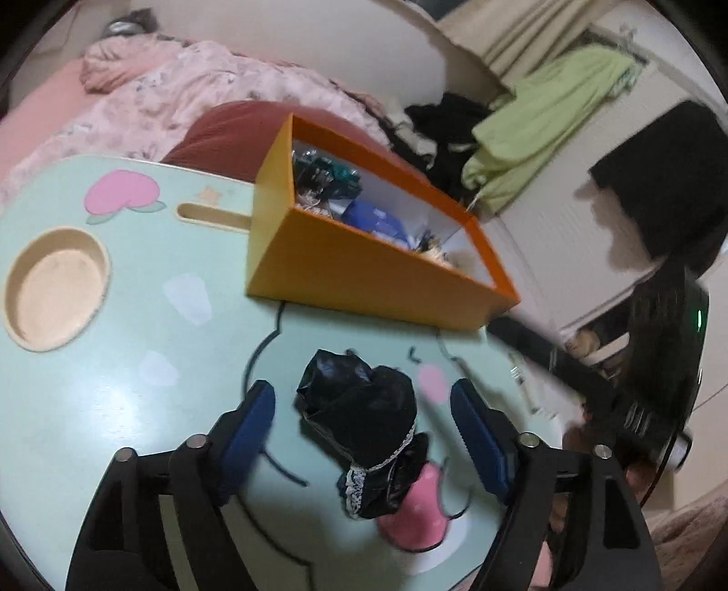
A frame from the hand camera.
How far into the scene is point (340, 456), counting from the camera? Approx. 135 mm.
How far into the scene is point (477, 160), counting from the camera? Approx. 928 mm.
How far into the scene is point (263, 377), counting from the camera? Approx. 135 mm.
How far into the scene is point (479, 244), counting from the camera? Approx. 283 mm.
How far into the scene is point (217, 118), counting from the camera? Approx. 196 mm.
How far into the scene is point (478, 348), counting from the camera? Approx. 273 mm.
